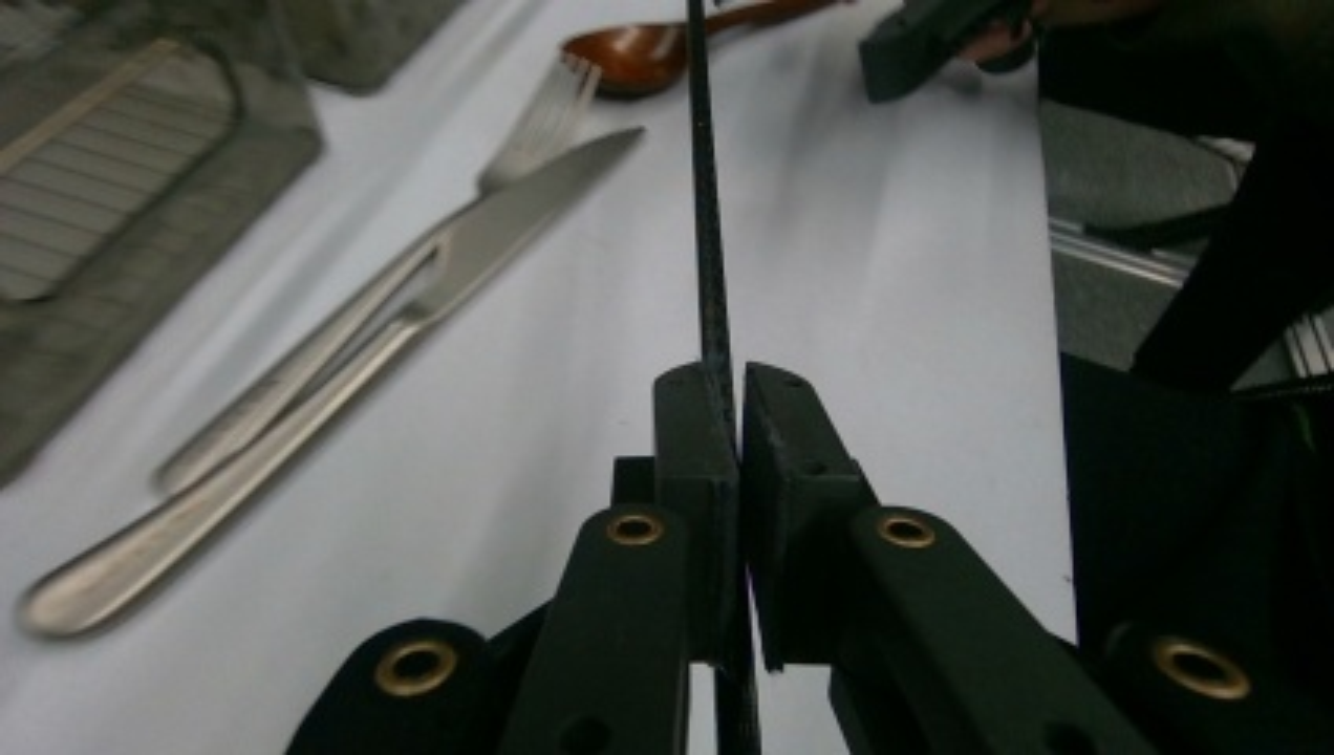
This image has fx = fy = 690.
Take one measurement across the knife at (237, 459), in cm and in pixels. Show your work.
Real size: about 21.2 cm
Endpoints: (41, 634), (598, 139)
Size in pixels = sqrt((598 - 41)^2 + (634 - 139)^2) = 745 px
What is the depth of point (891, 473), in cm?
19.9
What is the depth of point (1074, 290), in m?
1.05
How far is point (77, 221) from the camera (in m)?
0.16
